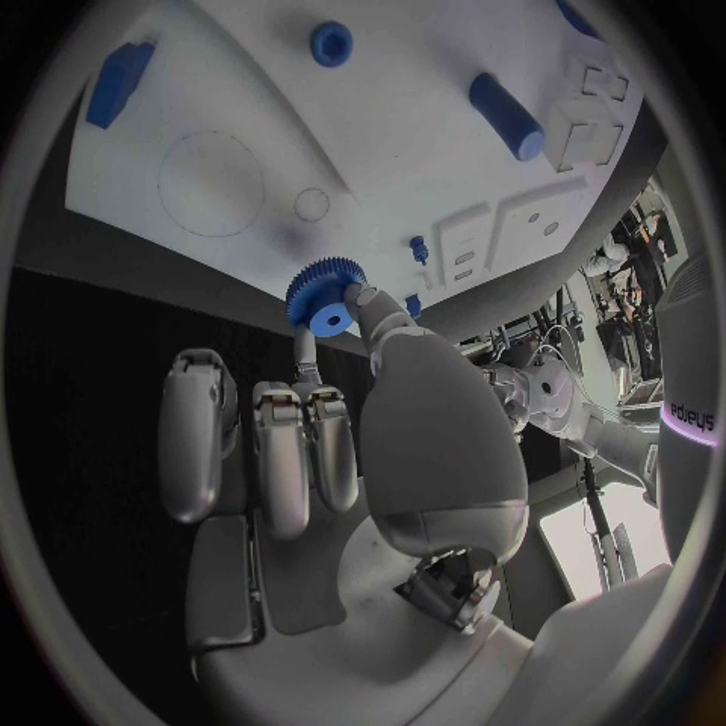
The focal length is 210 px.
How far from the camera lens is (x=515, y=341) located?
130.3 centimetres

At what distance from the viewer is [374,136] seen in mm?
73

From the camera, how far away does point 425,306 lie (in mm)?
307

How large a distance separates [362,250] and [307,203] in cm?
6.4

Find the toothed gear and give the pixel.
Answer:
[322,295]

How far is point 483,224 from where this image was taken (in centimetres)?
14.7

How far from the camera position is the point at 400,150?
0.081 metres

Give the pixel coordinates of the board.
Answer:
(229,136)

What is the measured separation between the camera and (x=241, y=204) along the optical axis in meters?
0.096

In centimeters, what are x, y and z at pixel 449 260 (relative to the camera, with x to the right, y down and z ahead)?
(9.9, -8.6, 19.3)

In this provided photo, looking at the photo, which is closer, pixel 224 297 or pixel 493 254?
pixel 224 297

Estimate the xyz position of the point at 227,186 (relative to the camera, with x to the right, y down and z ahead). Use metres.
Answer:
(-0.070, -0.077, 0.083)

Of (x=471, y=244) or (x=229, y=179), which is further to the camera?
(x=471, y=244)

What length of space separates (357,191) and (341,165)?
1.8 cm

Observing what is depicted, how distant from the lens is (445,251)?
0.177 metres

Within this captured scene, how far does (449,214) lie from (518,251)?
0.450 ft

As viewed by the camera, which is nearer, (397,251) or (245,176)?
(245,176)

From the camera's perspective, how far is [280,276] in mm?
163

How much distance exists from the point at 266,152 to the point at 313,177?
0.097ft
